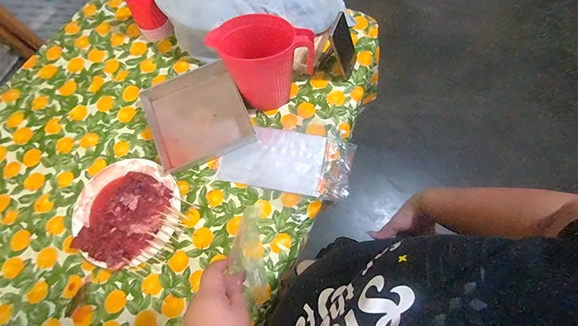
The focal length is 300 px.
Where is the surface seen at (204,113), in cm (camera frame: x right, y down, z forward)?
(-22.2, -13.0, 78.6)

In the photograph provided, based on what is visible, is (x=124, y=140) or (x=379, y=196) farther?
(x=379, y=196)

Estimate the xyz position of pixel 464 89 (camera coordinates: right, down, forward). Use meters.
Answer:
(0.725, -0.305, 1.234)

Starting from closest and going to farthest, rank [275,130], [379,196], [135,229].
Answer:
[135,229]
[275,130]
[379,196]

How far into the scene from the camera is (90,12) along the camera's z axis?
2.956 ft

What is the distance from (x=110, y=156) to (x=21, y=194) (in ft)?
0.737

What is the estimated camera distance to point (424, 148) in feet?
4.666

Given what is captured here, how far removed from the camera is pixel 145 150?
2.491ft

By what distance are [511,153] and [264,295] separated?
3.804 ft

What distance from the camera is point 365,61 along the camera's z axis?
0.818 meters

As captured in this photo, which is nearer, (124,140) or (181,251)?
(181,251)

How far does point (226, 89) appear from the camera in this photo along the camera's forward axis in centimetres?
78.3

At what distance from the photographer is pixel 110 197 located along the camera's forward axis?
0.695 meters

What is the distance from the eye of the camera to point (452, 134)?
1.371 m

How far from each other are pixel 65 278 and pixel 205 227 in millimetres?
329

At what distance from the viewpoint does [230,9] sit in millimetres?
713

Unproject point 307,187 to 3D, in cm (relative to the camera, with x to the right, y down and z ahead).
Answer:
(4.5, 5.9, 71.1)

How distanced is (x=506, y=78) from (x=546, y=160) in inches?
13.72

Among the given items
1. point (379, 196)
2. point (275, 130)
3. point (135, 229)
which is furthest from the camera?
point (379, 196)

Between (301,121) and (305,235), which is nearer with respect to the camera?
(305,235)

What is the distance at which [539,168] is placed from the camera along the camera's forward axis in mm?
1151

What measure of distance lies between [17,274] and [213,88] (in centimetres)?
62.4

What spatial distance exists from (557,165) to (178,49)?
1.384 meters
